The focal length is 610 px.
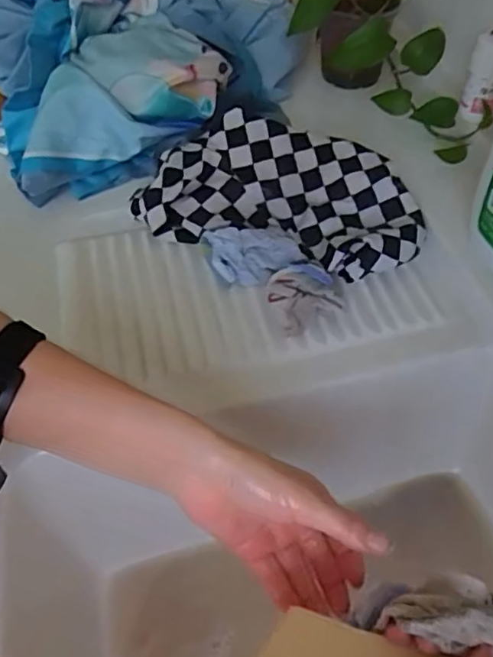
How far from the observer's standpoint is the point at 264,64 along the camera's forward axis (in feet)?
2.600

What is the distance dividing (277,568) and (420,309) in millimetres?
272

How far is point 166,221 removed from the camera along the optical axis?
1.976 feet

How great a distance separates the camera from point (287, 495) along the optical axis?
1.216 ft

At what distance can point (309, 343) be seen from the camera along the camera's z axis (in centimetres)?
53.5

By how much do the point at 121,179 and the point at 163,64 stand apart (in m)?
0.140

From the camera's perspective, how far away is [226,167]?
0.632 m

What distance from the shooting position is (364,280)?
22.68 inches

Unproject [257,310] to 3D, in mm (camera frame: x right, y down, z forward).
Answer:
(10, -18, 553)

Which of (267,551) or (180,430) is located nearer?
(180,430)

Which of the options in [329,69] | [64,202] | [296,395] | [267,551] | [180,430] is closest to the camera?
[180,430]

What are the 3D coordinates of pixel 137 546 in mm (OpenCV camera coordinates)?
(-95, 188, 569)

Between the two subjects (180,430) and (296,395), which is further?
(296,395)

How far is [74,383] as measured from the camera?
0.371m

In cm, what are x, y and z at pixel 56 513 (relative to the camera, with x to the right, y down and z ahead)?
(-15.9, 15.3, 54.4)

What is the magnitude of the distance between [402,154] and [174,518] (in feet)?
1.571

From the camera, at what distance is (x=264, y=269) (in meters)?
0.564

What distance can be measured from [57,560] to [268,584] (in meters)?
0.218

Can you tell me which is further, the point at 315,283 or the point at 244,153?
the point at 244,153

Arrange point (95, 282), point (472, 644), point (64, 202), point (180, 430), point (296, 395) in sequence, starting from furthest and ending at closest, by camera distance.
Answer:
1. point (64, 202)
2. point (95, 282)
3. point (296, 395)
4. point (180, 430)
5. point (472, 644)

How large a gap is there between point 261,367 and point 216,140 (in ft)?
0.863

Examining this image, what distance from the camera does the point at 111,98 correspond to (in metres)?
0.641

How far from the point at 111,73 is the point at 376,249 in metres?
0.339
